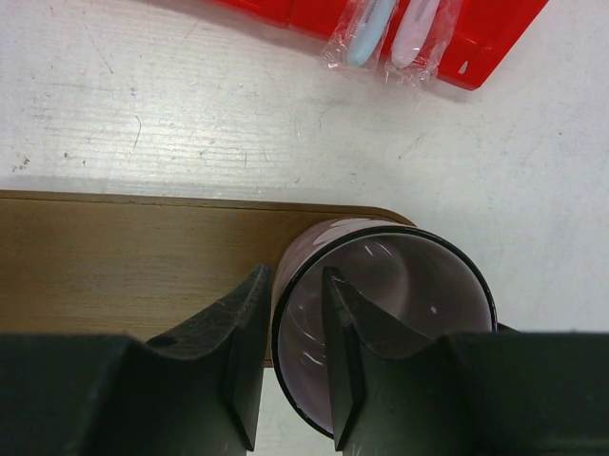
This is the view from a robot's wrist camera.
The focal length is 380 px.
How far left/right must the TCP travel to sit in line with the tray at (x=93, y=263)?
Left 115 mm
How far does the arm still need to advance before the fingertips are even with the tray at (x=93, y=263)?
37 mm
